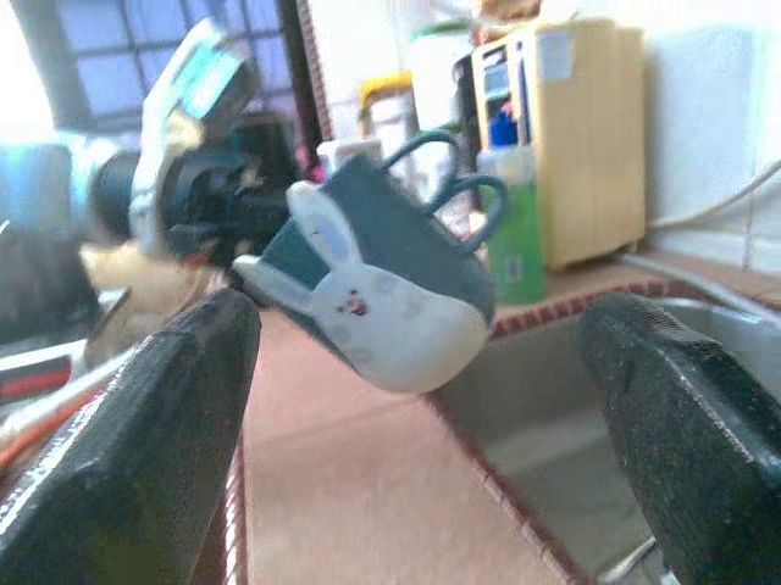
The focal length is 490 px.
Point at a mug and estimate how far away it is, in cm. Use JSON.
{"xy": [361, 267], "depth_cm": 23.2}
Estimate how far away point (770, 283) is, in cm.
50.0
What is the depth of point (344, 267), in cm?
23.2
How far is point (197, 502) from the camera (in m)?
0.07
